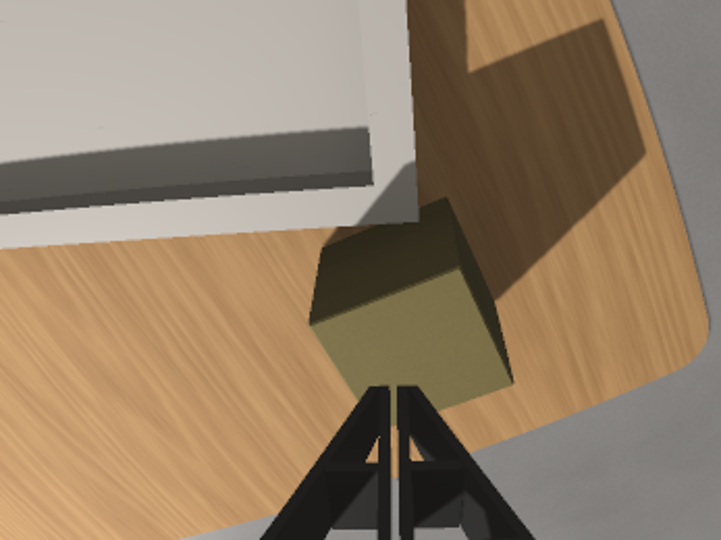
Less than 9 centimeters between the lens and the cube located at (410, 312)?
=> Nope
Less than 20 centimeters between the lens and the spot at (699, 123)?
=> Yep
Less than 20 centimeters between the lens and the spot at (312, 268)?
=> Yep
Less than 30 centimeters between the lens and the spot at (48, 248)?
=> Yep
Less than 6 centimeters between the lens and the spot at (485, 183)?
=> Nope
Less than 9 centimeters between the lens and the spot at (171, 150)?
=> Nope
